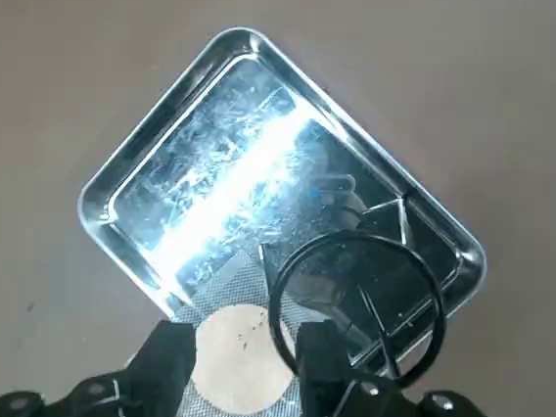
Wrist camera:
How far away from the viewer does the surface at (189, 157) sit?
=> Looks like 12.1 in.
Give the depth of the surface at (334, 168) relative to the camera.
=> Estimated at 11.6 in.
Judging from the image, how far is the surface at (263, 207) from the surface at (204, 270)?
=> My estimate is 2.9 in.
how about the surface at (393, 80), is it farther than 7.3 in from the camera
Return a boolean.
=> true
